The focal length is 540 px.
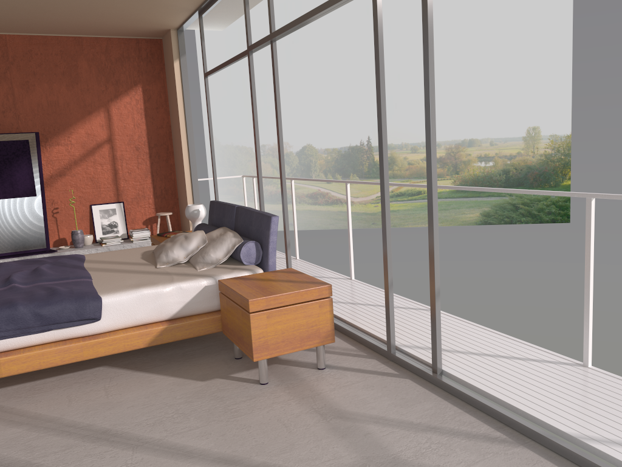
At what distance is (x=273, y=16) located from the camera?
4713 millimetres

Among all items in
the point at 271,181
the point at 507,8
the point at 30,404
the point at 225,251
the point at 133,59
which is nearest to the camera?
the point at 30,404

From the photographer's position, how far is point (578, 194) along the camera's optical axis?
3027 mm

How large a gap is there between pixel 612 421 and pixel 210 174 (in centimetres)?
2432

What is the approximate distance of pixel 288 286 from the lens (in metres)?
3.45

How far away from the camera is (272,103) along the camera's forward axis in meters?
24.5

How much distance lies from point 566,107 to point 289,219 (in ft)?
41.4

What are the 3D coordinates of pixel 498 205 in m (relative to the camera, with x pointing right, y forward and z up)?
(8.02, 22.97, 1.20)

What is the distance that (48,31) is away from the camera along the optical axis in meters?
7.14

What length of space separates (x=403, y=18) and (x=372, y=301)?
20.6 meters

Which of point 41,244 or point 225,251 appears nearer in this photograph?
point 225,251

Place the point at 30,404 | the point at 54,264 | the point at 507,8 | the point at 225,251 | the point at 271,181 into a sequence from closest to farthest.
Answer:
the point at 30,404 → the point at 225,251 → the point at 54,264 → the point at 507,8 → the point at 271,181

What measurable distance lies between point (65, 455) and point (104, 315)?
1024mm

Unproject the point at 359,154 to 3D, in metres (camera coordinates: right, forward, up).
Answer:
(2.17, 23.96, 3.50)

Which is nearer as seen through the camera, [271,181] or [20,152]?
[20,152]

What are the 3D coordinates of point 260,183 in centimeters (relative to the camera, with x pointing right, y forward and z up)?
(-50, 536, 50)

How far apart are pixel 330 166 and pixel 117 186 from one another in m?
17.1

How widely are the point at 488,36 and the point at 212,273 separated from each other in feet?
70.3

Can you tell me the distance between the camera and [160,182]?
8.15 meters

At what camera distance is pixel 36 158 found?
7.01 meters

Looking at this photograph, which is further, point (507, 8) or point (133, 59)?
point (507, 8)

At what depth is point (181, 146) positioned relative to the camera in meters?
7.66

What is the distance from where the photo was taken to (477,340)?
3646mm
